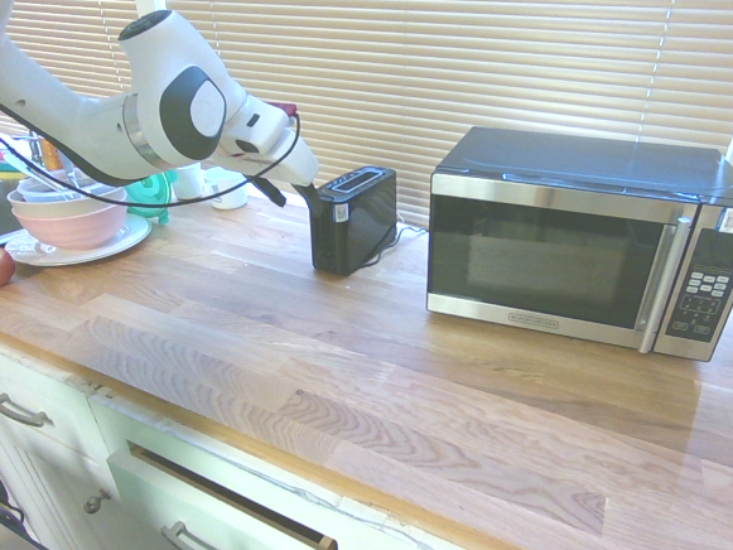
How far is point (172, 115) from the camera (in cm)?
51.9
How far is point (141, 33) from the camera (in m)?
0.533
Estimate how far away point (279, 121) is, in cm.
64.0
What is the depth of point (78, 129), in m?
0.542
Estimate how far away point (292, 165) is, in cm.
66.1
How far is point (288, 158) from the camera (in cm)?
65.5
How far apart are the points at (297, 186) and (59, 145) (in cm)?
29.2
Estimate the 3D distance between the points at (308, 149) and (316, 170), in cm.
3.2
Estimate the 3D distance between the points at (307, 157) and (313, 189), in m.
0.091
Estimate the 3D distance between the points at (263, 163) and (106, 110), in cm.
20.5
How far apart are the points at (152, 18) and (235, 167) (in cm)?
24.7
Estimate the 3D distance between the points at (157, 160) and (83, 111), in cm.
9.4
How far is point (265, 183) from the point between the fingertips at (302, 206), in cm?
6.8
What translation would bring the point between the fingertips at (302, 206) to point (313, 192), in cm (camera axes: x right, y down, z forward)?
3.1, -1.2, -6.4
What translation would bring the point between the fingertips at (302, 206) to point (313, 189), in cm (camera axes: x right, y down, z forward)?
3.1, -1.5, -6.6
